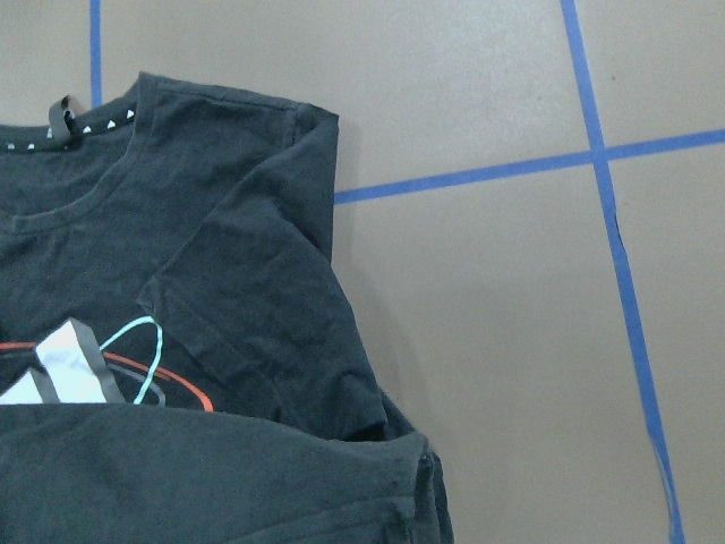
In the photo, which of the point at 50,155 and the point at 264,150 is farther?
the point at 50,155

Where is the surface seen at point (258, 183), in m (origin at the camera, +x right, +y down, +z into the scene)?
(-0.081, -0.067, 0.403)

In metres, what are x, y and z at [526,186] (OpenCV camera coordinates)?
(0.119, -0.061, 0.383)

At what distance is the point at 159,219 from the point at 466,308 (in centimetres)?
24.9

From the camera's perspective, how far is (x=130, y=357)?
403 millimetres

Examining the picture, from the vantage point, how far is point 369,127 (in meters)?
0.411

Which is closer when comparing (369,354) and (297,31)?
(369,354)

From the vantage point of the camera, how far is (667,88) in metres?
0.380

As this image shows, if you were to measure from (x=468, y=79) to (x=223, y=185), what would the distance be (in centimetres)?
20.8

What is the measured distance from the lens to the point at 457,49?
1.347ft

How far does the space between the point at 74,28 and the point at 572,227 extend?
18.15 inches

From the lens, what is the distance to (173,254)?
1.330 feet

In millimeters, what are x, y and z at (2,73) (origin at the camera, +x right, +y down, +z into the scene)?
(-329, -180, 474)

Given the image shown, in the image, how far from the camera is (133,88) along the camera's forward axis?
0.447 meters

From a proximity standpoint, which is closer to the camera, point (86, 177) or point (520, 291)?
point (520, 291)

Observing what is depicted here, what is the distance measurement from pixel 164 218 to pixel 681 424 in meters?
0.399

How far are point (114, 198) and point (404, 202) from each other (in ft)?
0.776

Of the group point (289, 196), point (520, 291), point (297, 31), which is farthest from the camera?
point (297, 31)

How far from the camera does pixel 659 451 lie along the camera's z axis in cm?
34.0

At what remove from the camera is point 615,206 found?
1.218 ft

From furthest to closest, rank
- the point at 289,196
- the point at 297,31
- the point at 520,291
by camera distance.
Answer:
the point at 297,31
the point at 289,196
the point at 520,291

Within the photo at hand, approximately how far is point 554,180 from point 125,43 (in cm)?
38.1

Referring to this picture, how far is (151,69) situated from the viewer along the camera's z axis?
0.451 metres
